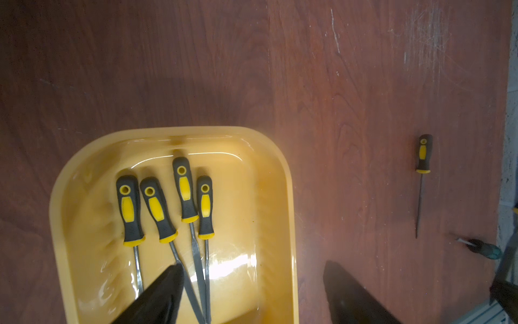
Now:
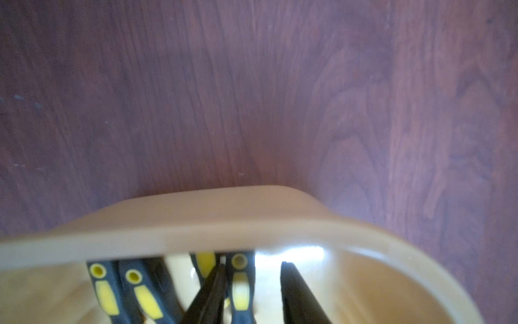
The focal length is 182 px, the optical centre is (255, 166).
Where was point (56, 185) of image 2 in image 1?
[89, 143]
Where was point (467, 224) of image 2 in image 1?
[308, 166]
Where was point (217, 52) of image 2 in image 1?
[197, 81]
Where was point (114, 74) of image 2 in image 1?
[140, 84]
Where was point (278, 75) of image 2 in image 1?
[226, 95]
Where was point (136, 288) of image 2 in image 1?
[150, 199]
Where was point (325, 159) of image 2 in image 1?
hidden
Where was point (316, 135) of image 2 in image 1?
[244, 124]
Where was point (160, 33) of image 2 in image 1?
[169, 68]
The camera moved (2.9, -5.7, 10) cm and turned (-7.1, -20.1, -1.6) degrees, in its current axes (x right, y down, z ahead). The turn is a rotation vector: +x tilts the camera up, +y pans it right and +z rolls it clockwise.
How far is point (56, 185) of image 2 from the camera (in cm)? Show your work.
Match in image 1: (89, 143)
Lens distortion: small
Corrected for the turn = (89, 143) rotated by (7.1, 20.1, 1.6) degrees = (179, 124)
Parallax in x = 179 - 56 = 123 px
Pixels from centre = 179 - 255 = -76 px
Depth = (focal length * move right - pixels from centre * move ahead) / parallax = (182 * 2.9 - (-76) * 10) / 123 = (527.8 - (-760)) / 123 = 1287.8 / 123 = 10.5 cm
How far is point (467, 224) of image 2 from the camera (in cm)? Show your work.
Match in image 1: (308, 166)
Lens distortion: small
Corrected for the turn = (308, 166) rotated by (7.1, 20.1, 1.6) degrees = (390, 144)
Parallax in y = 144 - 224 = -80 px
Pixels from centre = 144 - 166 = -22 px
Depth = (focal length * move down - pixels from centre * move ahead) / parallax = (182 * (-5.7) - (-22) * 10) / (-80) = (-1037.4 - (-220)) / (-80) = -817.4 / (-80) = 10.2 cm
